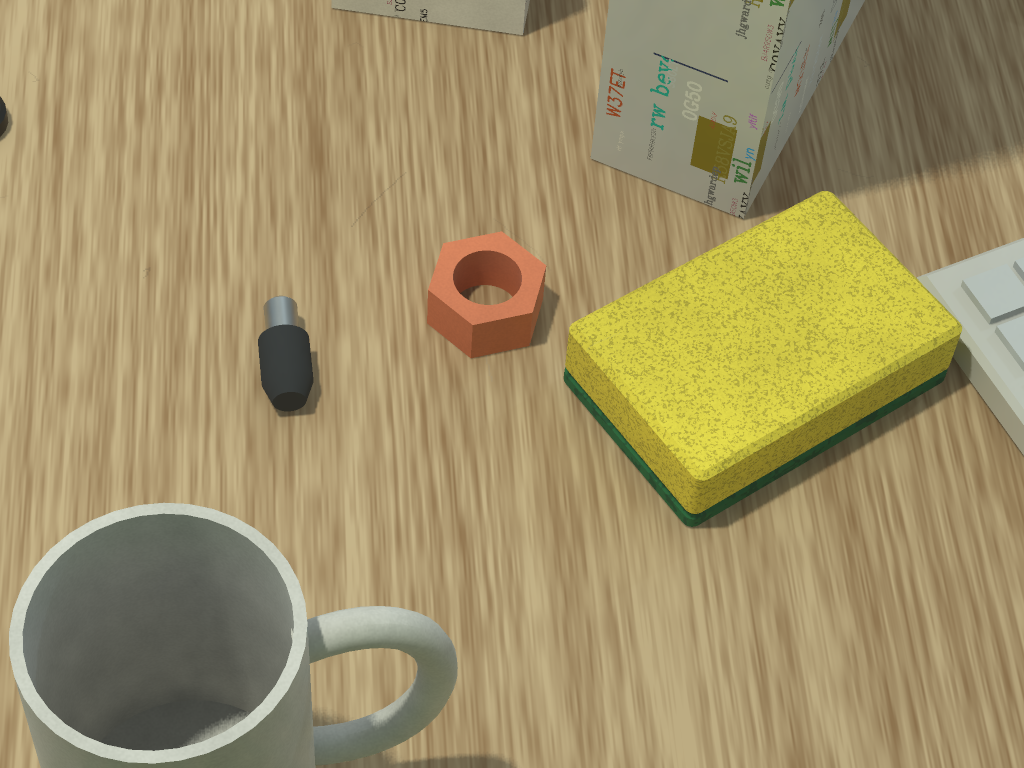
I need the width of the nut at 490,269. In cm, please. No need to be exact. Format: JSON

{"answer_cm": 3}

Could you estimate how far the sponge at 759,355 is from the camera? In cm, please. No need to be exact. Format: JSON

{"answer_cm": 63}

Can you estimate how wide the sponge at 759,355 actually is? In cm, please. No need to be exact. Format: JSON

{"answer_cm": 7}

Is the plug at 285,356's width under 4 cm? Format: JSON

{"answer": true}

distance from the plug at 285,356 to the mug at 198,651? In cm, please. No need to be exact. Format: JSON

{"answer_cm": 11}

how far away is the nut at 490,269 from the camera in this shot
In cm, please. No need to be exact. Format: JSON

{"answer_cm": 67}

What's the biggest dimension of the sponge at 759,355? In cm, please. No need to be exact. Format: JSON

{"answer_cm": 10}

